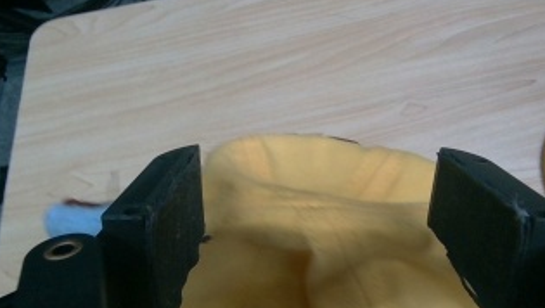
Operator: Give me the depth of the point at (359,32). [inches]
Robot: 13.2
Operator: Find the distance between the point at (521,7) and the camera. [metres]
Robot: 0.335
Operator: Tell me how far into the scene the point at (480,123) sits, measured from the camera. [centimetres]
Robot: 27.6
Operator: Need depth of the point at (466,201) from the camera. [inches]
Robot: 3.4
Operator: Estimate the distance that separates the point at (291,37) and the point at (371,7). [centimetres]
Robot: 8.2
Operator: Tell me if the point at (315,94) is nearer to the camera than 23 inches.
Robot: yes
